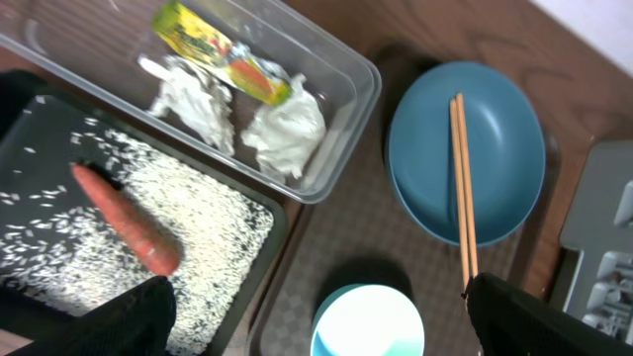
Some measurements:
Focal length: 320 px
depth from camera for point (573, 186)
approx. 452 millimetres
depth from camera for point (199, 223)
approx. 321 millimetres
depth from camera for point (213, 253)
approx. 323 millimetres
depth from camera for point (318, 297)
approx. 350 millimetres
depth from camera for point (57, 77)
approx. 293 millimetres
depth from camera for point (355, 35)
approx. 374 millimetres
